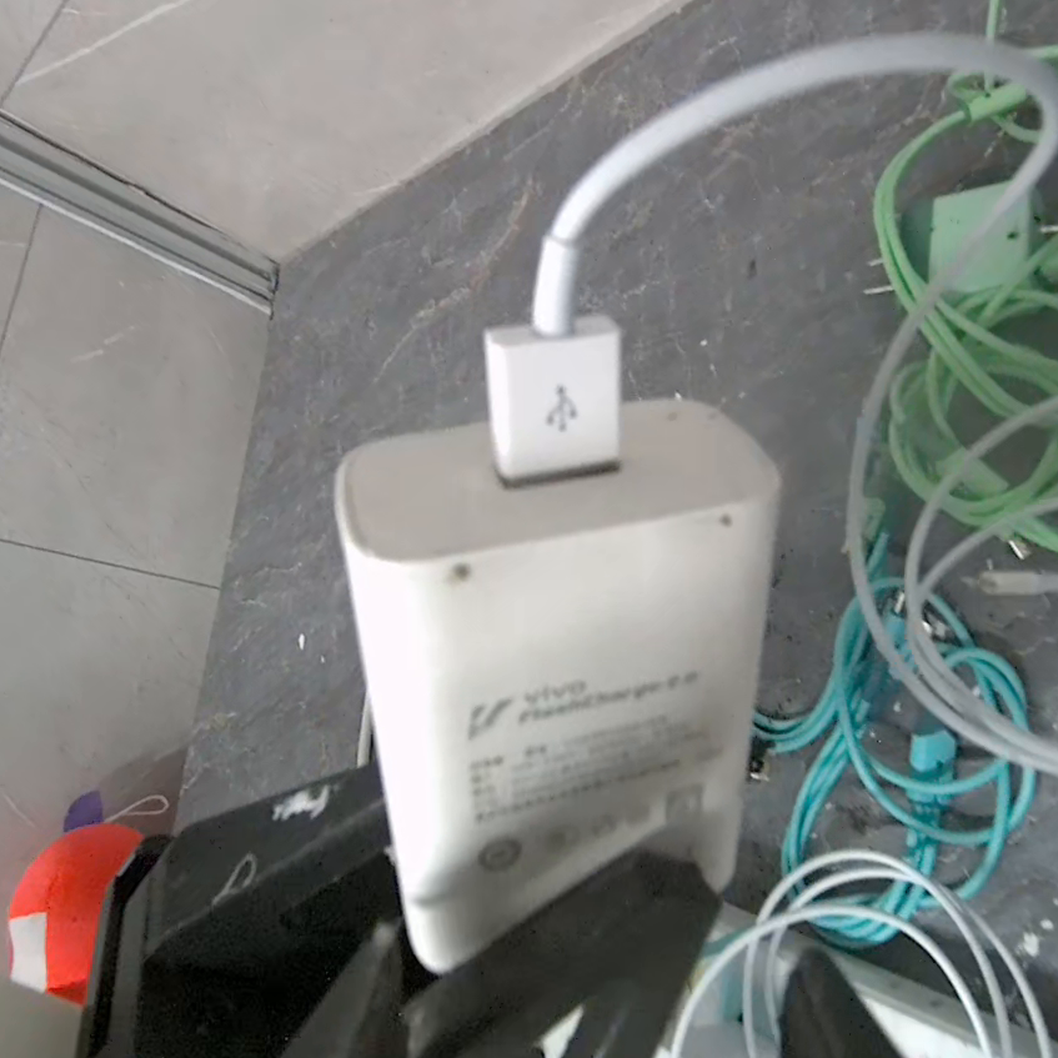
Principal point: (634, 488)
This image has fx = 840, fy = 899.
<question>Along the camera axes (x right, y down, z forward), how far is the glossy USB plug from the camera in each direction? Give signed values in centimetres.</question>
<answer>(-0.4, -0.9, 8.6)</answer>
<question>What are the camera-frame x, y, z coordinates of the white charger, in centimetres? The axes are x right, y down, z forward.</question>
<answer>(-0.3, 1.8, 8.6)</answer>
